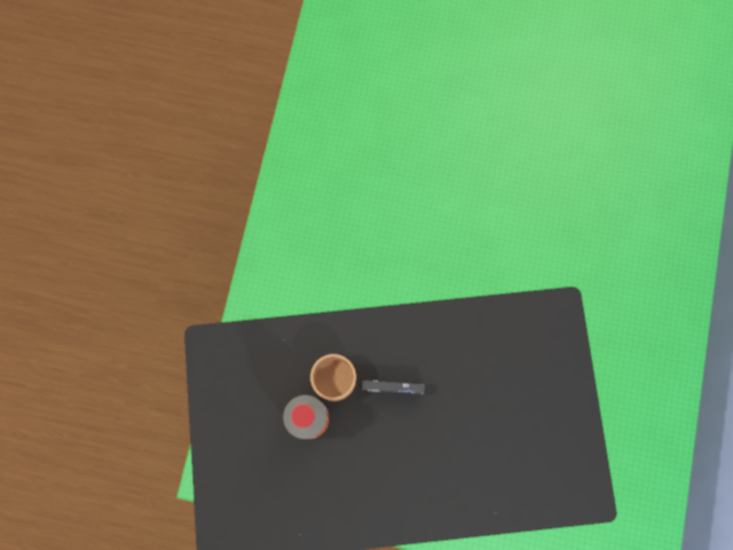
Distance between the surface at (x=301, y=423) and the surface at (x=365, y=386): 13 cm
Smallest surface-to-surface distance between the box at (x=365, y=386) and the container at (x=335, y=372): 1 cm
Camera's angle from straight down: 12°
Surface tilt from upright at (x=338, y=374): 90°
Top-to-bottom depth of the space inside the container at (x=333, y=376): 4 cm
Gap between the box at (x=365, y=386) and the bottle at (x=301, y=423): 6 cm
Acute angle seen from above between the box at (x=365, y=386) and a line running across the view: 4°
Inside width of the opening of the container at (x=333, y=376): 6 cm
